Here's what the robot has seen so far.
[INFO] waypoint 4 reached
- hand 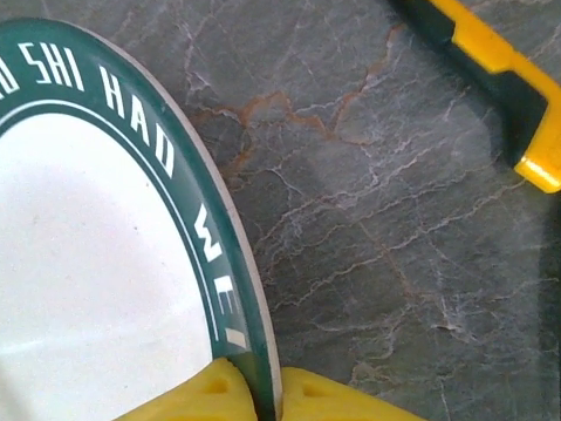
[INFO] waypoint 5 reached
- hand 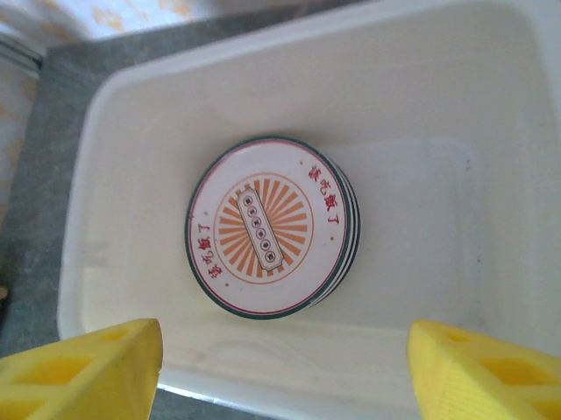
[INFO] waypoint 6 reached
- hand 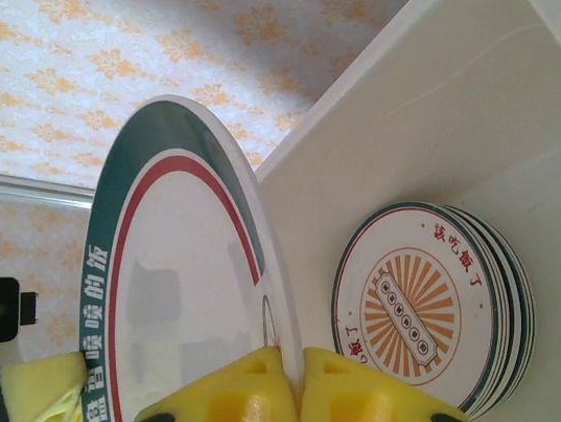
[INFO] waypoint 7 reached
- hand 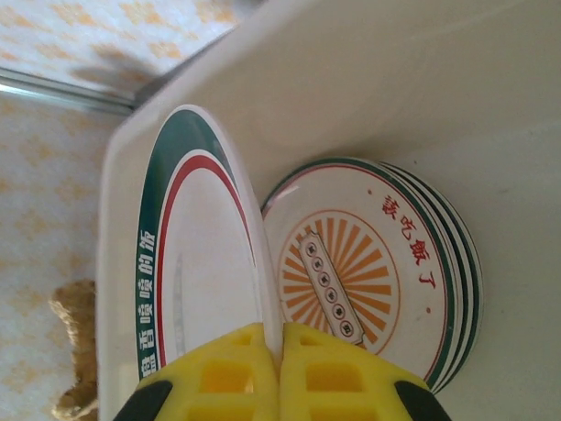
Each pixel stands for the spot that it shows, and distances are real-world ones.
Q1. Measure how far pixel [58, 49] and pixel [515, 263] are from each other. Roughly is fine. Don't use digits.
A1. Sixty-five centimetres

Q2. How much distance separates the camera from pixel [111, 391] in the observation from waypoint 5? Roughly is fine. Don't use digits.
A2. Seven centimetres

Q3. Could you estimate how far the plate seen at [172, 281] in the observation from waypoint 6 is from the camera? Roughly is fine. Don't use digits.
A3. Eighteen centimetres

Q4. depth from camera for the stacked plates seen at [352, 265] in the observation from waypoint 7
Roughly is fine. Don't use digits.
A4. Twenty-five centimetres

